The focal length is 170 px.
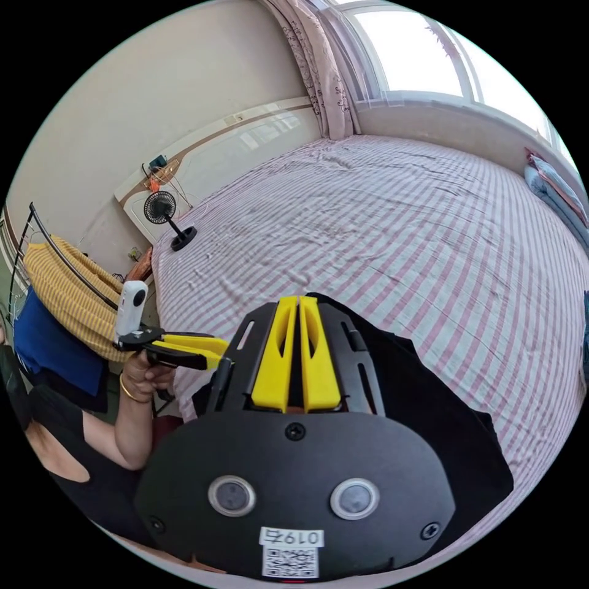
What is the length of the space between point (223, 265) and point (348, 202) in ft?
2.068

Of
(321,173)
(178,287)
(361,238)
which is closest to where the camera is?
(361,238)

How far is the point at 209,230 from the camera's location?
1.016 m

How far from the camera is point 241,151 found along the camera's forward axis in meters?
1.435

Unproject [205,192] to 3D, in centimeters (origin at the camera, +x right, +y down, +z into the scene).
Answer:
(-97.4, -113.2, 145.8)

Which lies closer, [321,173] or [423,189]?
[423,189]

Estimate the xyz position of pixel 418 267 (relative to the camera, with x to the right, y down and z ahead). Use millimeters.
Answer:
(324, -90, 393)

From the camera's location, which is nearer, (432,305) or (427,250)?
(432,305)

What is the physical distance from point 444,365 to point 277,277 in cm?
50.6

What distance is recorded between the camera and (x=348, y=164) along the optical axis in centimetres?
99.4

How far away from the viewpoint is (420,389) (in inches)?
9.54

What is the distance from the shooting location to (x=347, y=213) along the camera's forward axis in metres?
0.646

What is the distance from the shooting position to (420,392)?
24.0cm

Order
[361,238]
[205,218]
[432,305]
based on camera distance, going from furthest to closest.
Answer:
[205,218]
[361,238]
[432,305]

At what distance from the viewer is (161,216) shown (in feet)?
2.987

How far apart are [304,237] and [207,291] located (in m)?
0.441

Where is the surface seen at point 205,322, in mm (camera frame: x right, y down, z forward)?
(-319, 74, 548)

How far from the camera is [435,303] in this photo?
327 millimetres

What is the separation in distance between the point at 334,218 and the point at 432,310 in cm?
50.5

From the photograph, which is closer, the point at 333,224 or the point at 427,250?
the point at 427,250

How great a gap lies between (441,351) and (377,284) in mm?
219

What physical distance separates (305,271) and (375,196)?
1.734ft

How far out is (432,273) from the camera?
36.9cm
